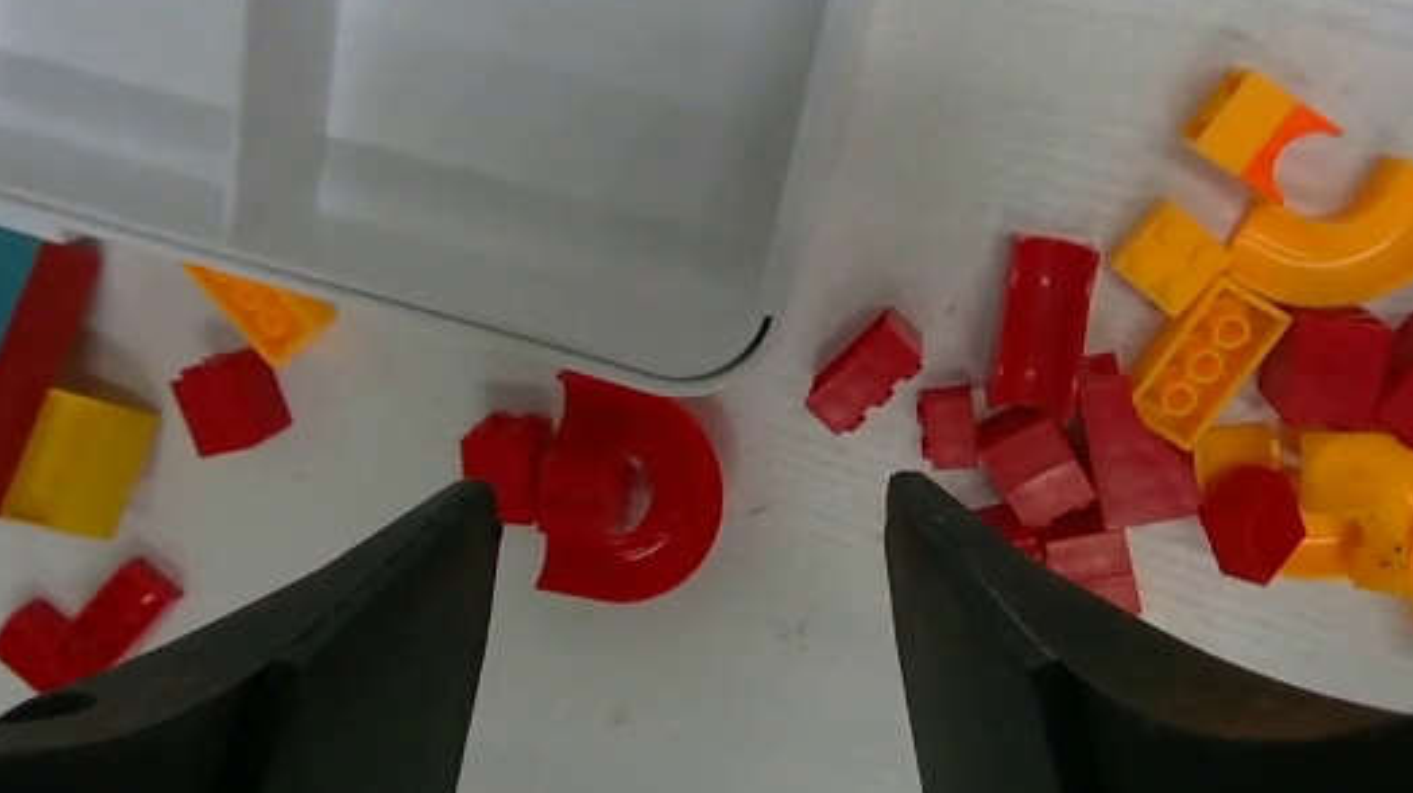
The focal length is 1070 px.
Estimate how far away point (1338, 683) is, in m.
0.228
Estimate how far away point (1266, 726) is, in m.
0.062
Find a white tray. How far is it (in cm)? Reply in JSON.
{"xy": [457, 9], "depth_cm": 21.3}
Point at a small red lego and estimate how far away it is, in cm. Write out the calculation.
Location: (858, 381)
Opposite edges: (820, 417), (914, 329)
Size in the image = √((914 - 820)² + (417 - 329)²) = 129 px
True size ≈ 2.6 cm
Depth = focal length · true size / size in the image = 1070 · 2.6 / 129 = 21.6 cm
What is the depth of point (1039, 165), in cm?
20.6
